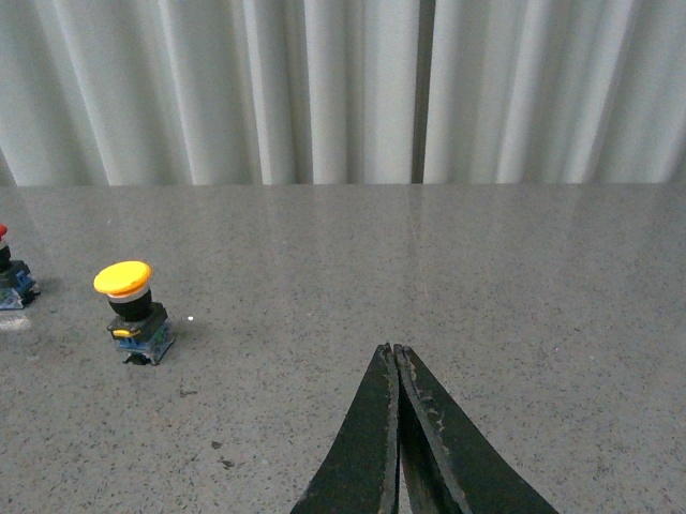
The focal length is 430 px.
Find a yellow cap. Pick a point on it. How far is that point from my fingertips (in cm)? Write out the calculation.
Where the fingertips would meet: pixel (376, 358), depth ~ 10.0 cm
Yellow cap: pixel (124, 277), depth ~ 29.5 cm
Ahead = object depth - fingertip depth = 29.5 - 10.0 = 19.5 cm
Right of the fingertips ~ -16.0 cm
Down from the fingertips ~ -1.2 cm
Straight-line distance = sqrt(ahead**2 + right**2 + down**2) = sqrt(19.5**2 + (-16.0)**2 + (-1.2)**2) = 25.3 cm
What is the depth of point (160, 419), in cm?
28.3
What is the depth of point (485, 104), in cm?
62.7
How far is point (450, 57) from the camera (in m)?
0.58
